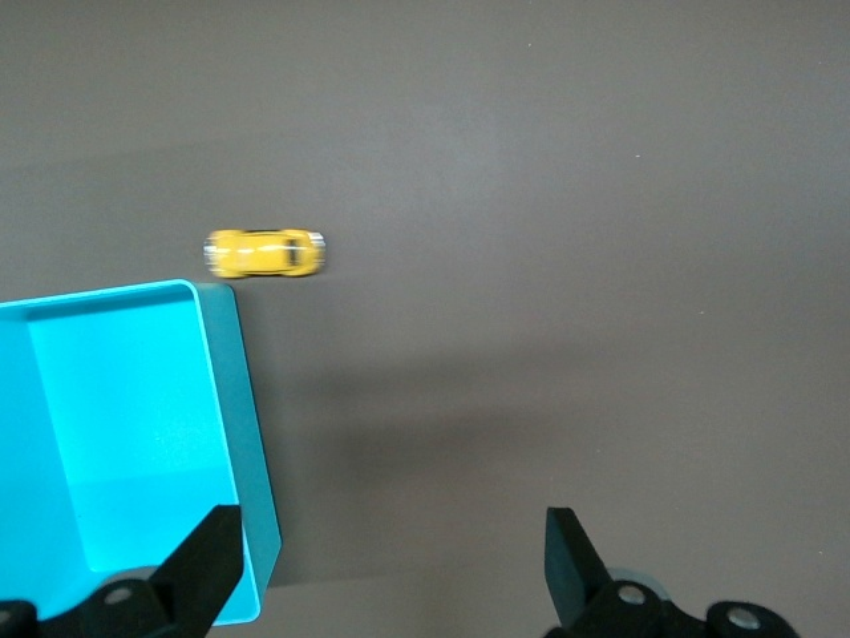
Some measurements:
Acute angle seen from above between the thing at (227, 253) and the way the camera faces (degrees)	86°
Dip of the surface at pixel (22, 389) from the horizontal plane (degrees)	86°
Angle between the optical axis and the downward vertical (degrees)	8°
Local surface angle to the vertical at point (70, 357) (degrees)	89°
